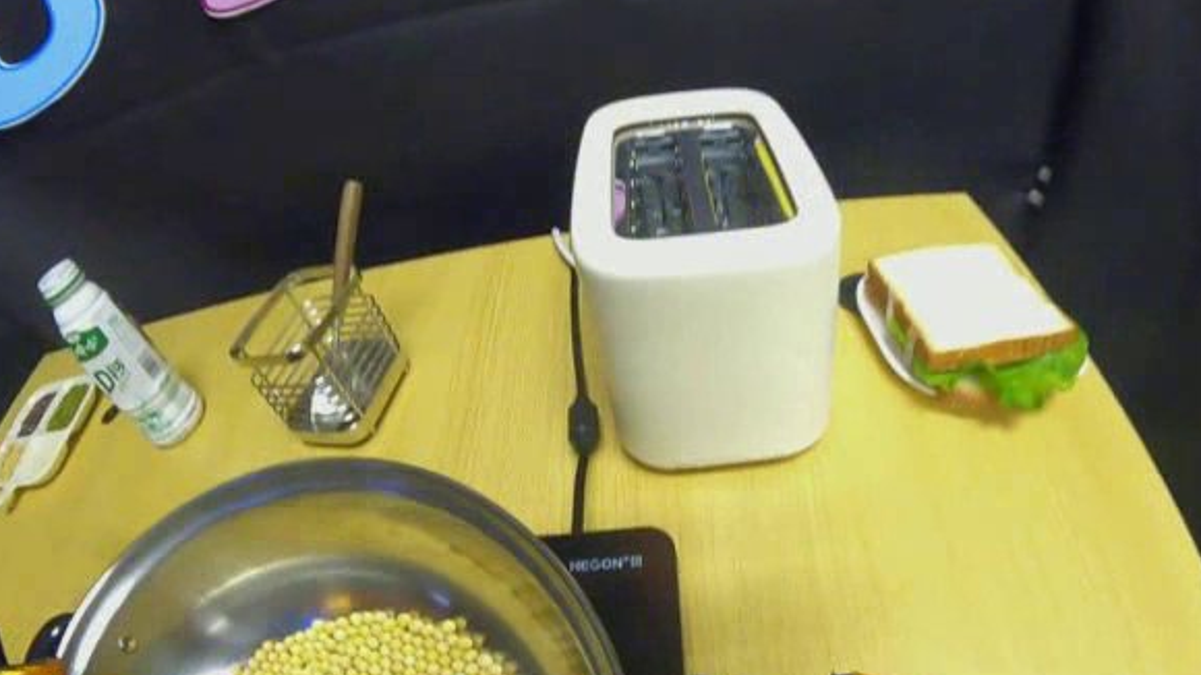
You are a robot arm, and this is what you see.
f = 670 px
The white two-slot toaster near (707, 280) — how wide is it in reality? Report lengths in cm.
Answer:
I'd put it at 10.9cm.
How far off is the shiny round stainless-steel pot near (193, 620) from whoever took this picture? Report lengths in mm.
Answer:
About 240mm from the camera.
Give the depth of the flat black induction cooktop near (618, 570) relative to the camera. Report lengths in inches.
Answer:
About 11.6in from the camera.
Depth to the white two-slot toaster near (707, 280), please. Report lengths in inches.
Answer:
That's 10.4in.
